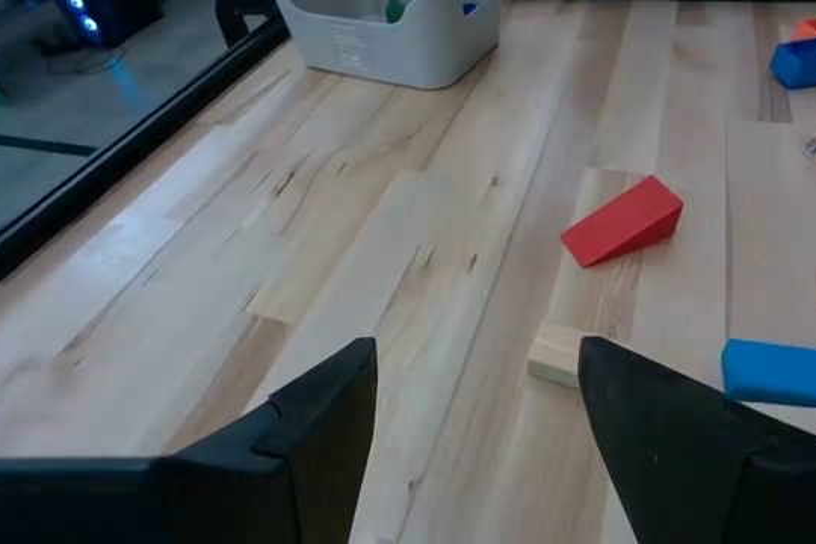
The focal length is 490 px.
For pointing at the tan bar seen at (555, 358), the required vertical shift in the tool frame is down.
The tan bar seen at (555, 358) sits 0.129 meters from the gripper's fingertips.
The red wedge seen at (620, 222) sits 0.205 meters from the gripper's fingertips.
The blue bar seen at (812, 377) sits 0.182 meters from the gripper's fingertips.
